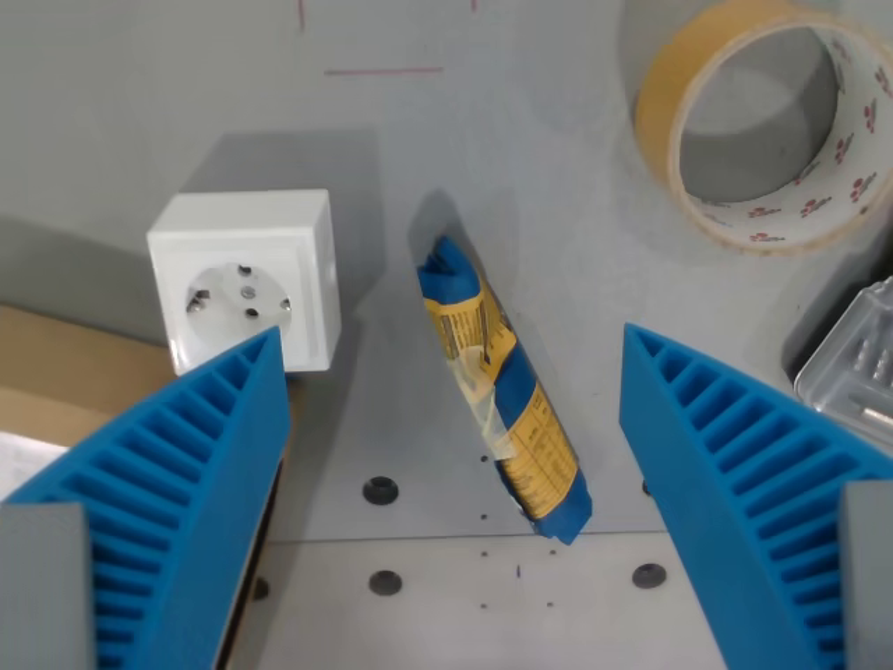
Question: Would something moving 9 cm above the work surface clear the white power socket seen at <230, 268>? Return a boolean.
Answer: True

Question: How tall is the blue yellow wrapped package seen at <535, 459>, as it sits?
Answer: Approx. 3.7 cm

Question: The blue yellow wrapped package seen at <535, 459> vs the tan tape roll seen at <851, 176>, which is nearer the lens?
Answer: The tan tape roll

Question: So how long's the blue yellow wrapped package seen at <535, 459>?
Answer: Approx. 14.8 cm

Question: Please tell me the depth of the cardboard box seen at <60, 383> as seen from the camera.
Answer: Approx. 33.4 cm

